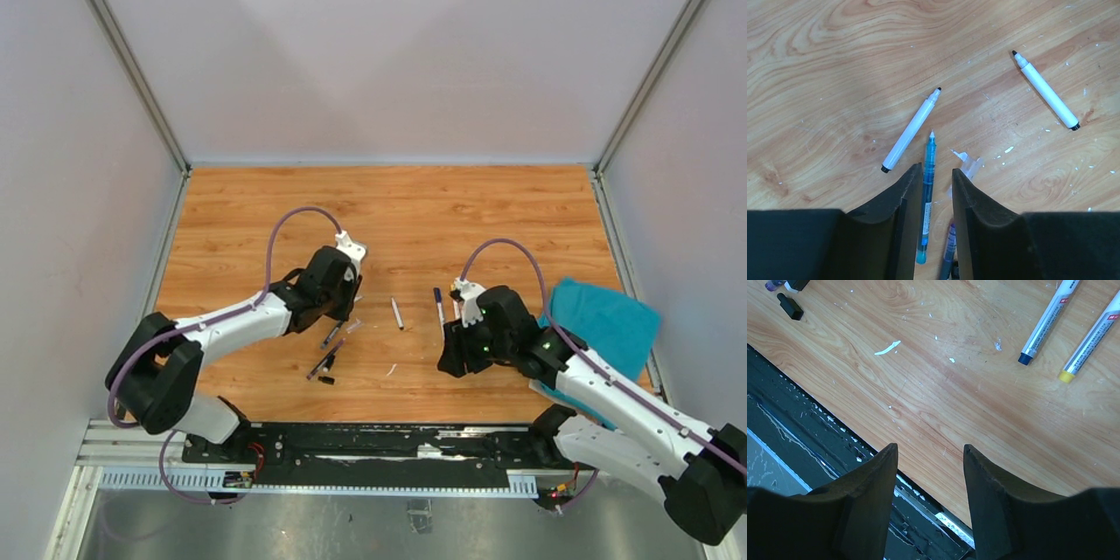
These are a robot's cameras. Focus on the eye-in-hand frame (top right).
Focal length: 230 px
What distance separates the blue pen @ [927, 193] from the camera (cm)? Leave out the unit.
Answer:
19.7
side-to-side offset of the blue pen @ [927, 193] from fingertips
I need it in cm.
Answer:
0.8 to the left
